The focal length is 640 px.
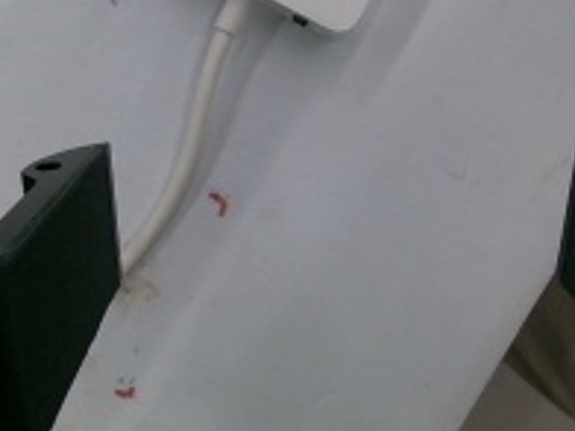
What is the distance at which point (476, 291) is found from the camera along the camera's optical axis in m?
0.285

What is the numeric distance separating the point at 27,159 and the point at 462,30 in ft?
0.622

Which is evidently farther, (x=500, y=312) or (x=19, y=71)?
(x=500, y=312)

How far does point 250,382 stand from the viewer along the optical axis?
291 mm

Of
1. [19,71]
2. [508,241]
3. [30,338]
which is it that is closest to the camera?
[30,338]

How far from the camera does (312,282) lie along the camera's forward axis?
0.282 m

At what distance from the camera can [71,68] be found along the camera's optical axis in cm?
25.9

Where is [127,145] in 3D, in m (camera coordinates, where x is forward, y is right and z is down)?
(0.266, -0.067, -0.030)

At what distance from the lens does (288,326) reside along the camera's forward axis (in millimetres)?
286

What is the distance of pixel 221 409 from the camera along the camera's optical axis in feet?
0.964

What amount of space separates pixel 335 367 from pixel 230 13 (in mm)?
161

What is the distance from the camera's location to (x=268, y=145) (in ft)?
0.880

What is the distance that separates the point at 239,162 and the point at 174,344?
0.087 m

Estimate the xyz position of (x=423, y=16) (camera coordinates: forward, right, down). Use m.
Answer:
(0.258, 0.056, -0.082)

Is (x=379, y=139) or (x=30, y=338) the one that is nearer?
(x=30, y=338)

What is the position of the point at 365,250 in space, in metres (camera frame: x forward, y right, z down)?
(0.279, 0.034, 0.015)

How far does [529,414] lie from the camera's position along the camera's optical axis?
41.43 inches

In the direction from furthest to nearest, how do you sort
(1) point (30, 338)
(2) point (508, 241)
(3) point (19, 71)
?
1. (2) point (508, 241)
2. (3) point (19, 71)
3. (1) point (30, 338)

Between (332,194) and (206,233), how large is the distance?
0.186 ft

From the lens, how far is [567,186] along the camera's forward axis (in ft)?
0.904

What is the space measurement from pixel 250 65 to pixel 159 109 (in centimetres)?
4.2

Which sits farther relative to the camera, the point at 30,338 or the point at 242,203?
the point at 242,203

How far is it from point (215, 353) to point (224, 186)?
76 mm
